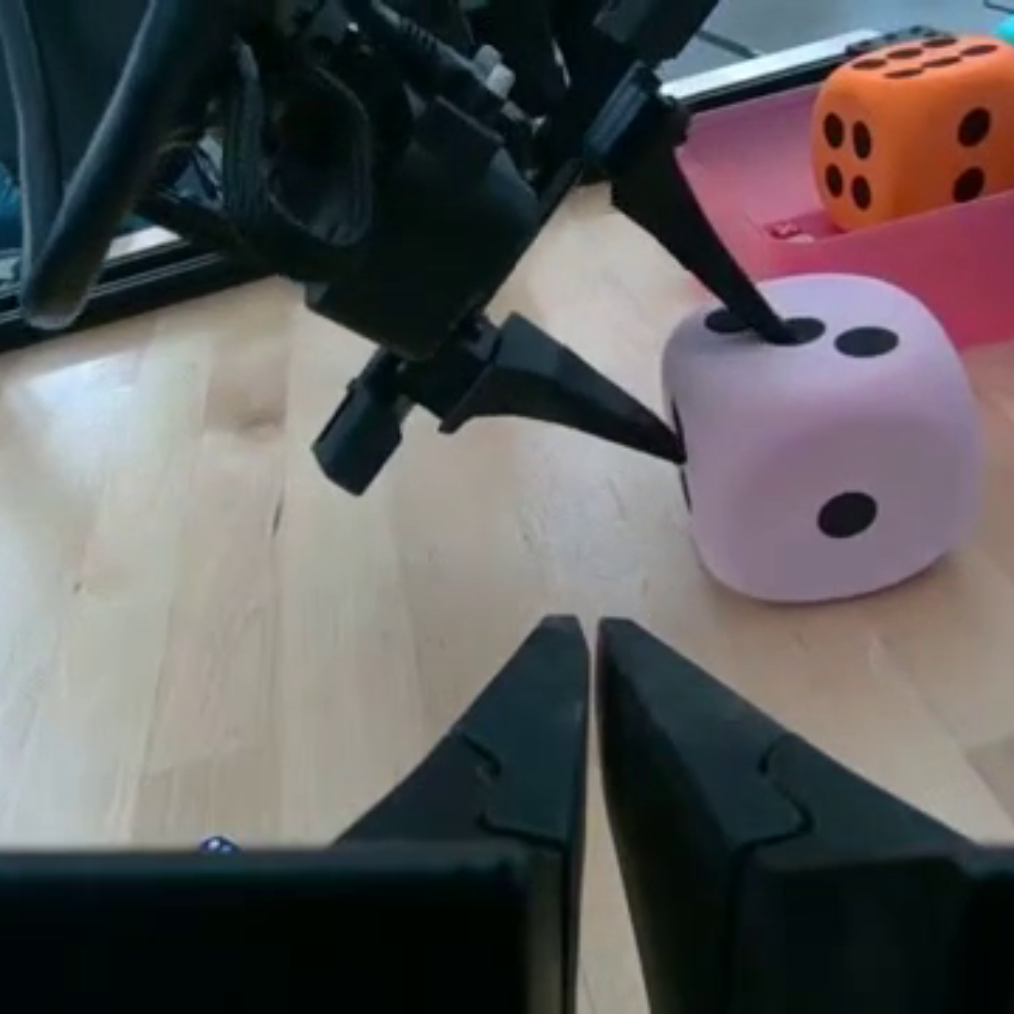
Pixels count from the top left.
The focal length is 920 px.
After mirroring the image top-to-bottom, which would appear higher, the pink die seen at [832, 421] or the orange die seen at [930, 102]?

The pink die

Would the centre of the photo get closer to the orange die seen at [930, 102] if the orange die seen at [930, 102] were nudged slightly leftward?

Yes

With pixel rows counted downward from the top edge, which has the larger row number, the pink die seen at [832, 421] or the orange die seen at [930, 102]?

The pink die

